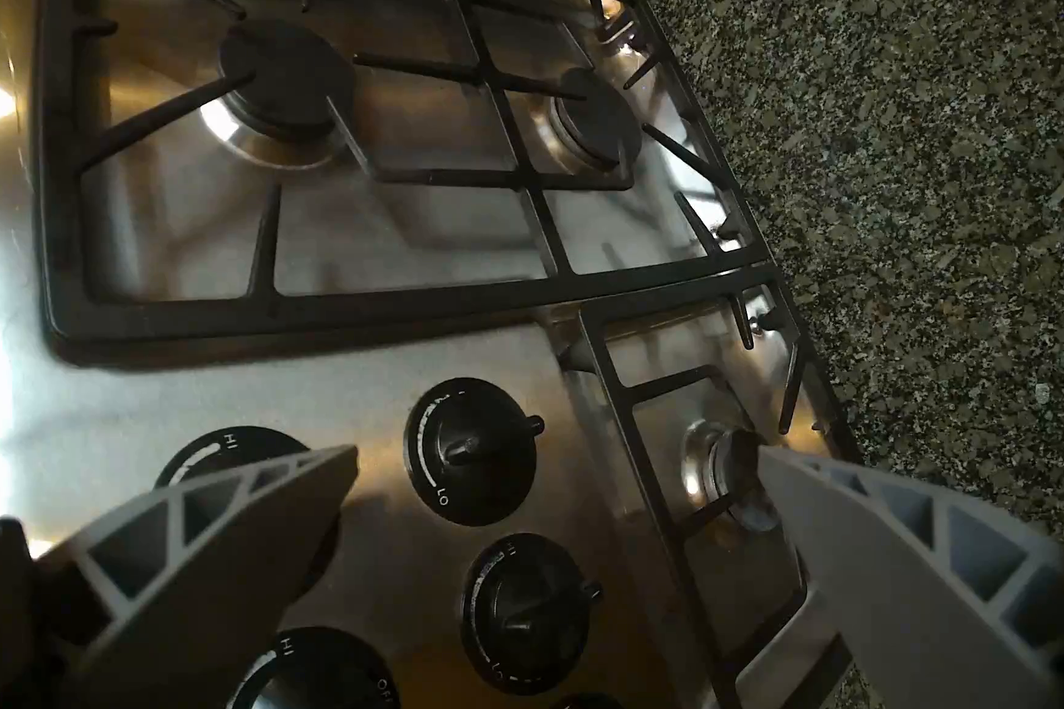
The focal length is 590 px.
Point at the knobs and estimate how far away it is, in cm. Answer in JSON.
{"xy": [515, 609], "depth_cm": 24.2}
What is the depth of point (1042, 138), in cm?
38.6
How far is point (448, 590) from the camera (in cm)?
24.1
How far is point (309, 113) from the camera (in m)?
0.286
